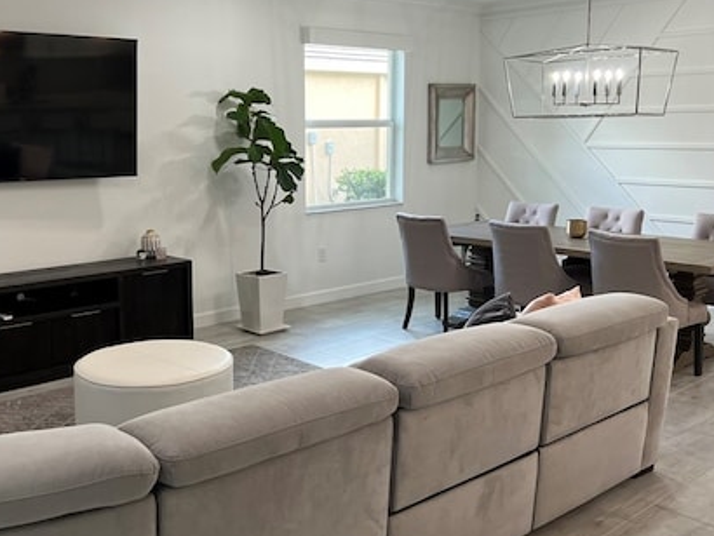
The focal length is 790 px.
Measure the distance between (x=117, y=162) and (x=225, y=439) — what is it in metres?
3.63

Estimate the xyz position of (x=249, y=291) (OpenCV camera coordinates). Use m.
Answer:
(-0.77, 0.17, 5.60)

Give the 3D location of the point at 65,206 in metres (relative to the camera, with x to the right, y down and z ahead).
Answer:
(-1.88, -0.40, 4.93)

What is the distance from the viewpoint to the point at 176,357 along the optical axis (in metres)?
3.46

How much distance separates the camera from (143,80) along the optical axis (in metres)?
5.20

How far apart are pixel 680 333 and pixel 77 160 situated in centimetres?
384

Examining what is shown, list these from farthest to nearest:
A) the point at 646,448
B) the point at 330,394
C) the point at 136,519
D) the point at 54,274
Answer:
1. the point at 54,274
2. the point at 646,448
3. the point at 330,394
4. the point at 136,519

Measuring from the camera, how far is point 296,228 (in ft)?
21.0

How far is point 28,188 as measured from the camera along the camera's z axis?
186 inches

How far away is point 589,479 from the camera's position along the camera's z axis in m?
3.08

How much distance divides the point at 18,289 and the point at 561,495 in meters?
3.06

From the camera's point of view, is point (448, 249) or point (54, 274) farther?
point (448, 249)

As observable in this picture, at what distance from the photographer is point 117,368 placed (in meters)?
3.30

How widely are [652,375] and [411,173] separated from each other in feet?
13.9

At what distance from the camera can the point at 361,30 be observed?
21.6 ft

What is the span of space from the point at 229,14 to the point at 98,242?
1946 mm

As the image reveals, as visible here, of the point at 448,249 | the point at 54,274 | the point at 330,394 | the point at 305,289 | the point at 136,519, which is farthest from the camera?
the point at 305,289

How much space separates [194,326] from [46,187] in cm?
144

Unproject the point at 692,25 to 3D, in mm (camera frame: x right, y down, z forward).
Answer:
(2653, -1939, 6448)

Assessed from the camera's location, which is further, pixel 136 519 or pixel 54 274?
pixel 54 274

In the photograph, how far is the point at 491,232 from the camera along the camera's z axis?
202 inches

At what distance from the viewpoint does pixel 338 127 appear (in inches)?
265

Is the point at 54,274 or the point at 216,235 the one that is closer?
the point at 54,274
